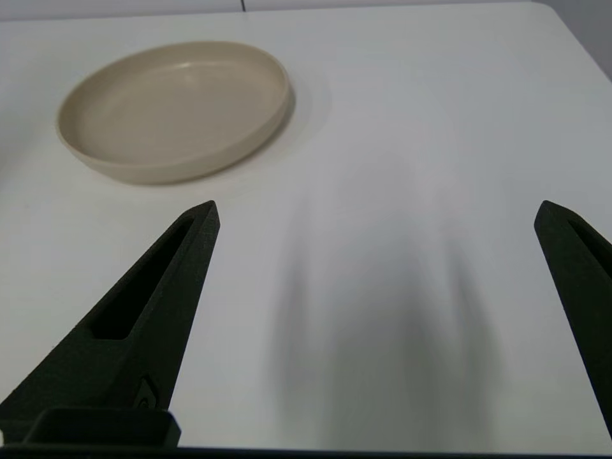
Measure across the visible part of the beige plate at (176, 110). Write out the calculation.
True span ≈ 20.4 cm
Edges: (63, 142), (288, 82)
Apparent span = √((288 − 63)² + (142 − 82)²) = 233 px
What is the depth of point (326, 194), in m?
0.330
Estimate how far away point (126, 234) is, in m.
0.309
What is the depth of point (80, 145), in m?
0.357
